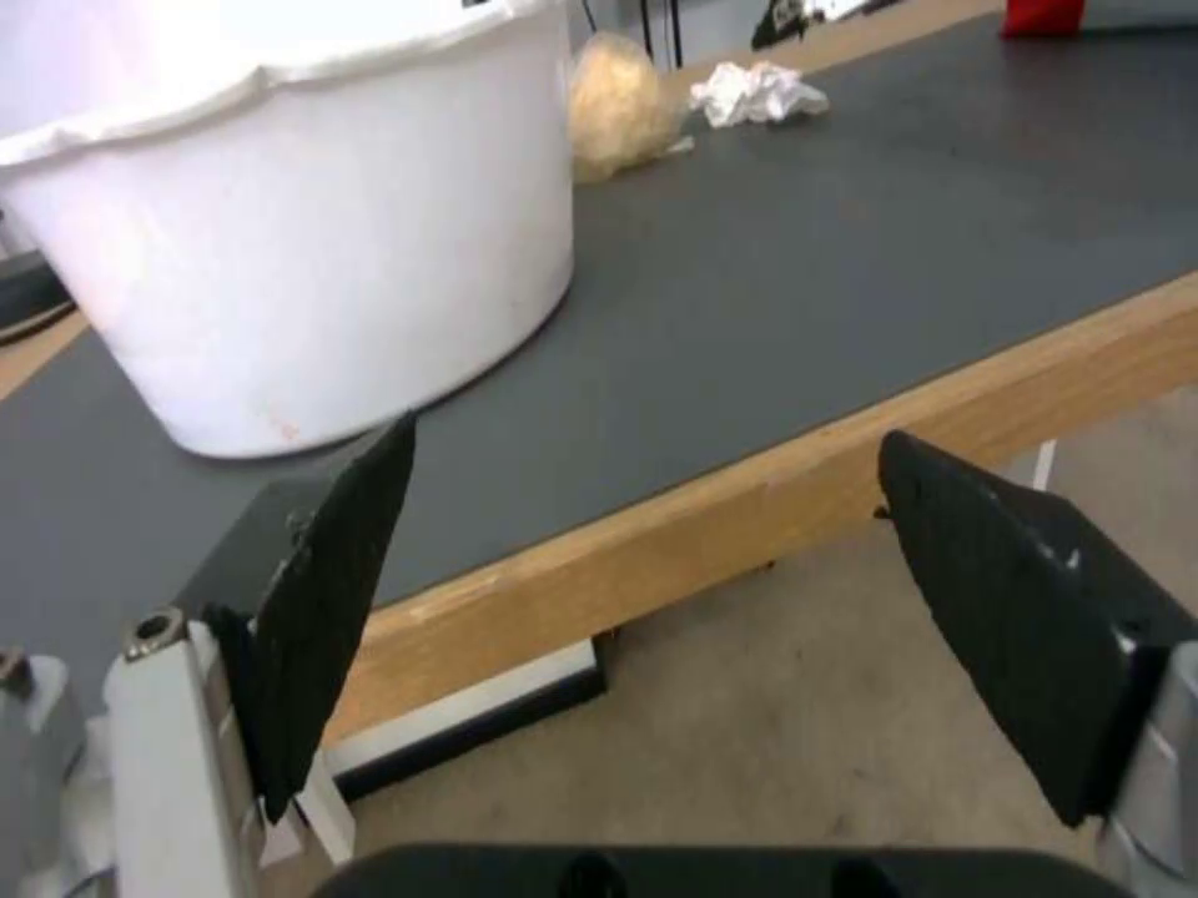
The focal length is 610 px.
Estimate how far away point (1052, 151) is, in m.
0.274
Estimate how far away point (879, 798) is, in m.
0.901
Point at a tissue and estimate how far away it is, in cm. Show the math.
Pixel: (768, 91)
Edge pixels: (691, 98), (810, 84)
Apparent size = sqrt((810 - 691)^2 + (98 - 84)^2) = 120 px
Real size: about 8.3 cm
Depth = focal length * real size / apparent size = 610 * 8.3 / 120 = 42.2 cm
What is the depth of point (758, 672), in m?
1.109
